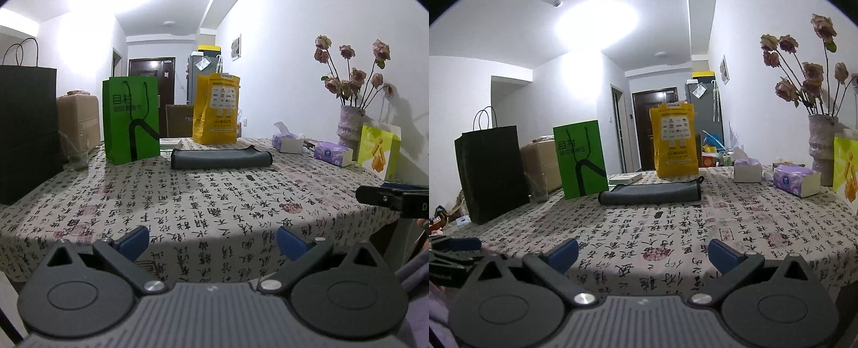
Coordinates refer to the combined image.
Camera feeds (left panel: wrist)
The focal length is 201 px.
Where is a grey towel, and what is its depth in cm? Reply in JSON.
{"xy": [221, 159], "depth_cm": 55.7}
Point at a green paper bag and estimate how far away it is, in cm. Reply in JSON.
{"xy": [131, 119], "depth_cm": 56.5}
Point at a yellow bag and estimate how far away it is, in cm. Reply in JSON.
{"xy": [215, 108], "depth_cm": 80.2}
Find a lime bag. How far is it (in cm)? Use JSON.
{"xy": [378, 153], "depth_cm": 55.0}
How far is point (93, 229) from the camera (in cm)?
26.7
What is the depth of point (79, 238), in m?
0.240
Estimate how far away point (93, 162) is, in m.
0.577
